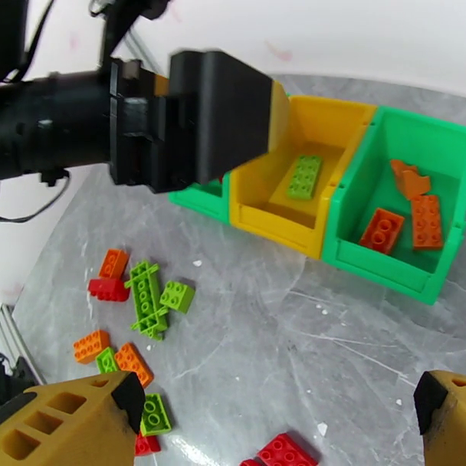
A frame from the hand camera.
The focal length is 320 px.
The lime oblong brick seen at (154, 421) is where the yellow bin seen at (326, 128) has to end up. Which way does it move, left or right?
Left

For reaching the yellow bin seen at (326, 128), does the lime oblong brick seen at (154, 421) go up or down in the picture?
Up

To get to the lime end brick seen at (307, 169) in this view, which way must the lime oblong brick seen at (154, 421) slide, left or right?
Right

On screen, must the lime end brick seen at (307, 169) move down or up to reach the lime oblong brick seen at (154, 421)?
Down

